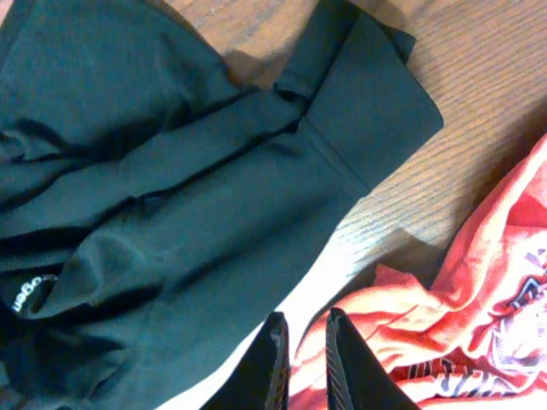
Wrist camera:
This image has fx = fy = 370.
Is the spot at (495, 30) less than 500 mm from the camera?
yes
Say whether the spot at (103, 124) is located less than 400 mm from the camera that shot this.
yes
Depth reading at the spot at (458, 322)? Tell me briefly.
Maybe 246 mm.
Estimate the camera's range to the spot at (49, 228). Answer in a sentence.
That's 291 mm.
Tell me if the spot at (163, 23) is nearer to the camera than 400 mm.
yes
Do you think the spot at (253, 382) or the spot at (68, 279) is closer to the camera? Answer in a sentence.
I'd say the spot at (253, 382).
Estimate, in the real 3D scene, the distance from the spot at (68, 279) to the spot at (163, 23). Tell me briefly.
192 mm
